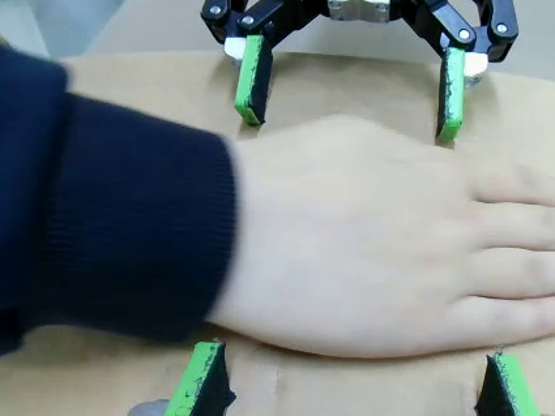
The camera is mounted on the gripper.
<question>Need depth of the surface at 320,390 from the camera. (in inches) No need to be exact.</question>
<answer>Roughly 6 inches.</answer>
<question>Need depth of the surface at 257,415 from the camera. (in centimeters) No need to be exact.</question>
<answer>Roughly 13 centimeters.</answer>
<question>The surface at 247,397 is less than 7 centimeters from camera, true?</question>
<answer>No.</answer>
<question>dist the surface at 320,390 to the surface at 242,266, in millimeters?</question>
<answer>Roughly 48 millimeters.</answer>
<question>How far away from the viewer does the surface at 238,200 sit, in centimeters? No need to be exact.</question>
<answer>Roughly 15 centimeters.</answer>
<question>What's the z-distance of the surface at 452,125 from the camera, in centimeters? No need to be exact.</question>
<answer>Roughly 19 centimeters.</answer>
